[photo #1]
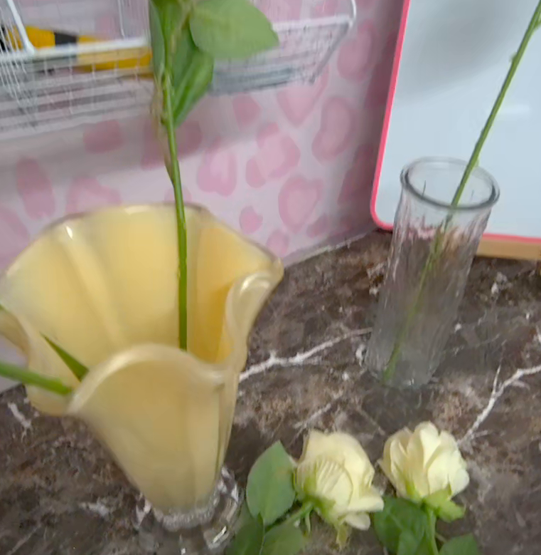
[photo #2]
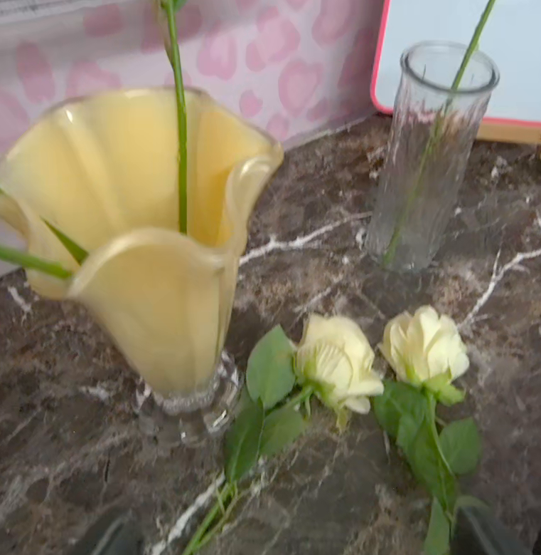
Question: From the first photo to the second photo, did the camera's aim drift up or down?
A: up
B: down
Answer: B

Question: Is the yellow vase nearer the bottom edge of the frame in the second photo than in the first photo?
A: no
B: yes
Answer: A

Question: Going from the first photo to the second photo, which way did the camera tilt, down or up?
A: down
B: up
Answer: A

